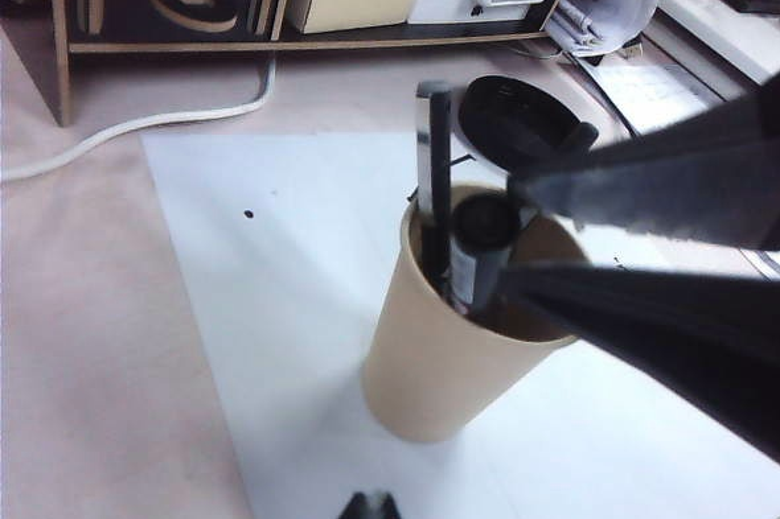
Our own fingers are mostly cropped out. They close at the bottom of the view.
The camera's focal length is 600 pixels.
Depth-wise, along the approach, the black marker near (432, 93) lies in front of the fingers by 12 centimeters.
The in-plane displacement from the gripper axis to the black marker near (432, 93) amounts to 1 centimeter right and 4 centimeters up.
